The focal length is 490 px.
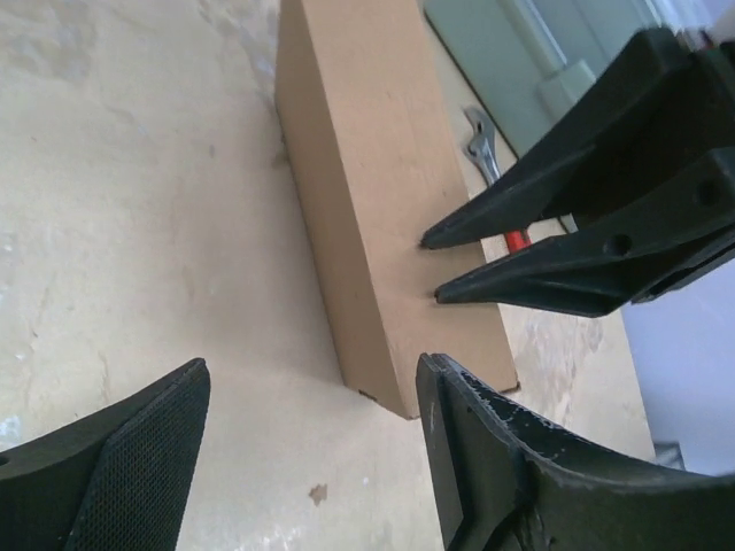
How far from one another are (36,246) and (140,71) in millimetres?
156

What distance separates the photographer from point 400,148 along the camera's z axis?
0.826ft

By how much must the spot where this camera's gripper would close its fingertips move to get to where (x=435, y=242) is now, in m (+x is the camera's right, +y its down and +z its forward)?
(0.046, -0.041, 0.088)

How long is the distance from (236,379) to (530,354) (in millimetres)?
368

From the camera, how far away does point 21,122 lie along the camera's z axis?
0.302 metres

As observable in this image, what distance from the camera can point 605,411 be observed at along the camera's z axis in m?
0.658

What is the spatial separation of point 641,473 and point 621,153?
0.538 feet

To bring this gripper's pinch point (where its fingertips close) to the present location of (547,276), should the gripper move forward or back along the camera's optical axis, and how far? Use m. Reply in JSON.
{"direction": "forward", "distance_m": 0.063}

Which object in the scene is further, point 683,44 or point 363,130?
point 363,130

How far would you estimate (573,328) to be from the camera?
65.9 centimetres

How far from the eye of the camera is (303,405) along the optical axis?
0.381m

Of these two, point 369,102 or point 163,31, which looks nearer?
point 369,102

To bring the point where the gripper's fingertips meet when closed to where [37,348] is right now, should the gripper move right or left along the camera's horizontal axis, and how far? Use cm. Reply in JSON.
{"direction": "left", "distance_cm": 18.0}

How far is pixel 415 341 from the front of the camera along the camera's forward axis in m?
0.234

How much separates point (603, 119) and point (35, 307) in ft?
1.019

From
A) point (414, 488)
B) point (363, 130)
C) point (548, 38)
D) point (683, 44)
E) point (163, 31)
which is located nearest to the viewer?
point (683, 44)

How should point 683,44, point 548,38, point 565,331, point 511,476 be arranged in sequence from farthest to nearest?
point 565,331 → point 548,38 → point 683,44 → point 511,476

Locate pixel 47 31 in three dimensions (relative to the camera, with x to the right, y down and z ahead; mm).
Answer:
(-218, -166, 325)

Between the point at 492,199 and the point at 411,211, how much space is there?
0.044 metres

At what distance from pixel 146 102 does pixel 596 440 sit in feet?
2.052

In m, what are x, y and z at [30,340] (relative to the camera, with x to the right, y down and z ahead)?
(-0.197, 0.038, 0.277)

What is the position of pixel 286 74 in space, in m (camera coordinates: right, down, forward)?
(-0.057, -0.142, 0.346)

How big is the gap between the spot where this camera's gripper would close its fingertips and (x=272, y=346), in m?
0.238

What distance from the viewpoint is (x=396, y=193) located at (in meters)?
0.246

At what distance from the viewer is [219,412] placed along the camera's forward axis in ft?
1.108

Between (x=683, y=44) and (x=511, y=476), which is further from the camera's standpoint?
(x=683, y=44)

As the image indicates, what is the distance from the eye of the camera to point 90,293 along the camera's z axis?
30.3 cm
